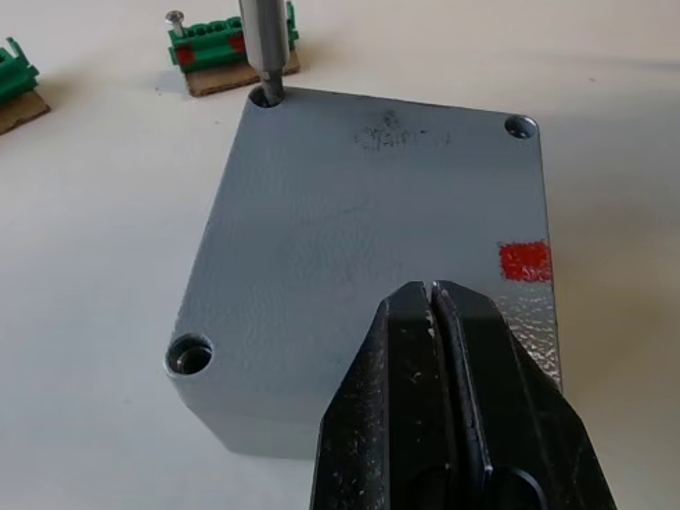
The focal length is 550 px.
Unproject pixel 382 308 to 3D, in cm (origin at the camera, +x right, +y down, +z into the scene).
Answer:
(0.7, 0.9, 9.2)

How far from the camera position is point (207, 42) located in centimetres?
20.4

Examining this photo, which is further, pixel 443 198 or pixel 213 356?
pixel 443 198

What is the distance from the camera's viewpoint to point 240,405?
9.8 cm

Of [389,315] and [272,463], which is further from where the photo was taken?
[272,463]

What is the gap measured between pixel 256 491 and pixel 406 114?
101 millimetres

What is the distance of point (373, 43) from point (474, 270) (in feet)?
0.50

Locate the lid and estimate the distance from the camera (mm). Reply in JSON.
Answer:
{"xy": [364, 223], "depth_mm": 115}

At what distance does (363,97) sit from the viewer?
135 millimetres

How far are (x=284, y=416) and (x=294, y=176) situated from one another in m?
0.05

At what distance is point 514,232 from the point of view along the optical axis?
0.12 meters

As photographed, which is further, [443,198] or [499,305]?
[443,198]

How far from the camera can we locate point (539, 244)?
0.11m

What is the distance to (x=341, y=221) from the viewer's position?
116 mm

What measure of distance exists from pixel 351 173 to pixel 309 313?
0.116 feet

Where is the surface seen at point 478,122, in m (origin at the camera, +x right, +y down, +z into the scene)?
(0.034, -0.032, 0.132)

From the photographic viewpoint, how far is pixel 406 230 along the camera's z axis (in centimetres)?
11.5

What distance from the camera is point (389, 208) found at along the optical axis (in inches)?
4.64
